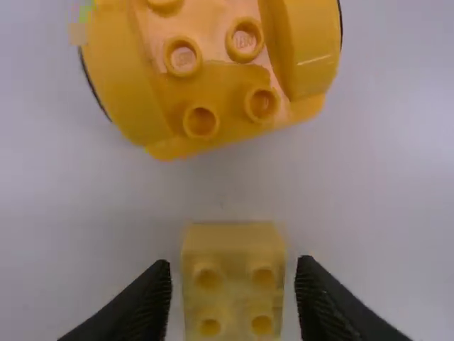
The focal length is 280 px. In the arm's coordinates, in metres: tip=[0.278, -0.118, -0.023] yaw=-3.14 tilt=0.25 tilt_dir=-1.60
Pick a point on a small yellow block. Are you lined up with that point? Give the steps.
Small yellow block: at (233, 245)
Spot straight below the gripper: (234, 273)
Error right in the image ≈ 0.000 m
Error up in the image ≈ 0.014 m
Image right, in the arm's axes = (cos(yaw), sin(yaw)) = (cos(-3.14), sin(-3.14)) = (-1.000, -0.002)
Image up, in the arm's axes = (-sin(yaw), cos(yaw)) = (0.002, -1.000)
Move = error right * image right + error up * image up = 0.000 * (-1.000, -0.002) + 0.014 * (0.002, -1.000) = (0.000, -0.014) m
New position = tip + move = (0.278, -0.118) + (0.000, -0.014) = (0.278, -0.132) m
Distance to move = sqrt(0.000^2 + (-0.014)^2) = 0.014 m
Lined up (within 0.02 m)? 0.014 < 0.02, so yes
